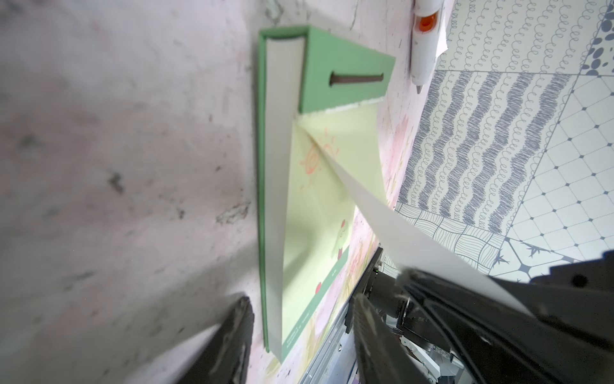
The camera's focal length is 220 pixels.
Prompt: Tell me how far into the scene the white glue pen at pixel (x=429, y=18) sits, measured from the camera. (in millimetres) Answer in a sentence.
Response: The white glue pen at pixel (x=429, y=18) appears at a camera distance of 203 millimeters.

